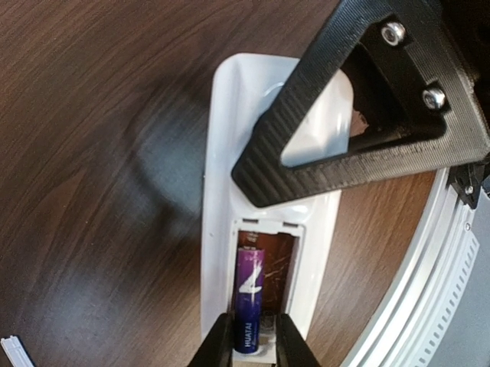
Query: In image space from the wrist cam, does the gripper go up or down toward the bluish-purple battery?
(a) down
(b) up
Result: (b) up
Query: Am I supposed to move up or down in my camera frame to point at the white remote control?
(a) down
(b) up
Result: (b) up
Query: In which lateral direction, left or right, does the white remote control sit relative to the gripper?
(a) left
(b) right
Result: (a) left
